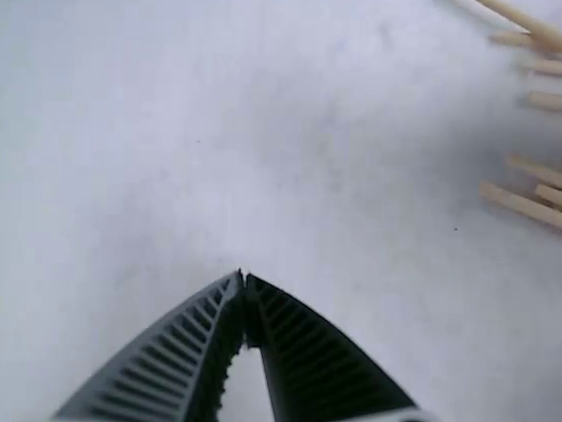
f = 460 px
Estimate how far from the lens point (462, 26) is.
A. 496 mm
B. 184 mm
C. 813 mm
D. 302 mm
B

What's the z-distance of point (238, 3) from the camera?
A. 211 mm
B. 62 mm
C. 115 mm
A

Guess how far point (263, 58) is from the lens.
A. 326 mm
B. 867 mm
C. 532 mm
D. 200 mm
D

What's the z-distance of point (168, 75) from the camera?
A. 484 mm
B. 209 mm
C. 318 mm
B

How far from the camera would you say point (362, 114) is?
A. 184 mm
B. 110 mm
A

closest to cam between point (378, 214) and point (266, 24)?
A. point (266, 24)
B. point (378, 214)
B

